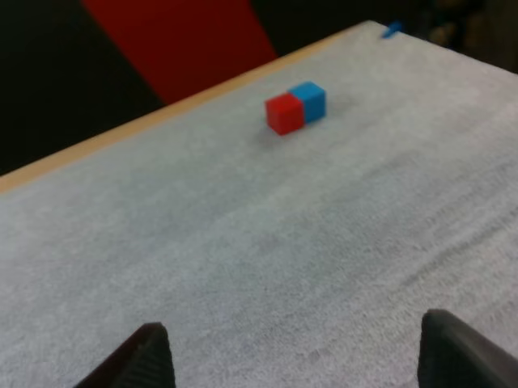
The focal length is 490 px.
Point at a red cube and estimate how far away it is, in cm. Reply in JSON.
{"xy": [285, 108], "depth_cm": 66.4}
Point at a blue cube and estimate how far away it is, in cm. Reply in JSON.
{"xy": [310, 93], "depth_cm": 68.4}
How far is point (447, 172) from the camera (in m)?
0.588
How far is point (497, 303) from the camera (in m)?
0.446
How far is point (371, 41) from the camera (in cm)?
88.0
